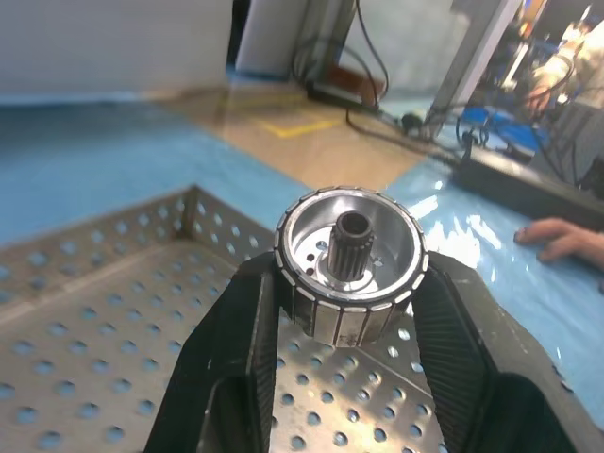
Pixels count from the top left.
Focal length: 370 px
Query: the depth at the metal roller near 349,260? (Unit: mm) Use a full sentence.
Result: The z-distance from the camera to the metal roller near 349,260 is 86 mm.
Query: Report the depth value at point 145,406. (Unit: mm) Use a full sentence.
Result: Point 145,406 has a depth from the camera of 151 mm.
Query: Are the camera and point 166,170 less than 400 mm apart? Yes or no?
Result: Yes
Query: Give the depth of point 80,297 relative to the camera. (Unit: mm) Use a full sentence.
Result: Measured from the camera, point 80,297 is 185 mm away.
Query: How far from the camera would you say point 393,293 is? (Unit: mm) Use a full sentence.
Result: The distance from the camera to point 393,293 comes out to 84 mm.
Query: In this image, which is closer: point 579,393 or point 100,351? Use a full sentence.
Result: From the camera's viewpoint, the closer of point 579,393 and point 100,351 is point 100,351.
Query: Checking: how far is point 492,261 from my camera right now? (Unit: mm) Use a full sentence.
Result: Along the camera's viewing axis, point 492,261 is 370 mm out.
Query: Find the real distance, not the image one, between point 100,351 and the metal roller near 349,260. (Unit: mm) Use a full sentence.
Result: A straight line from point 100,351 to the metal roller near 349,260 would be 138 mm long.
